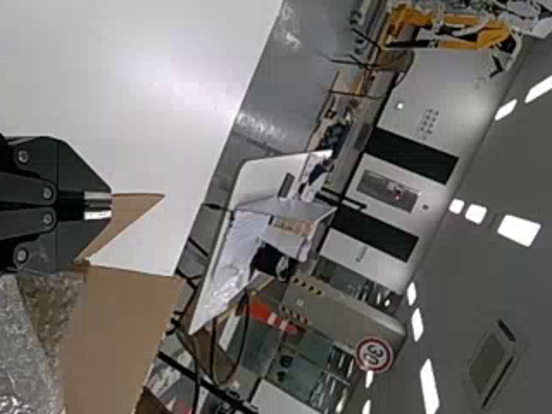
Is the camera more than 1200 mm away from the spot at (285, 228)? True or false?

True.

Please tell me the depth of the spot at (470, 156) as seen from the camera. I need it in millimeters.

About 9328 mm.

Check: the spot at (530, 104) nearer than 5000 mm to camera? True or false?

False.

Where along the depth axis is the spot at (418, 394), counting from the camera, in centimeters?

About 542.0 cm.

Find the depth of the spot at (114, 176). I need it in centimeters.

About 40.1 cm.

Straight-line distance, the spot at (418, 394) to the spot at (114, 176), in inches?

About 241.2 in.

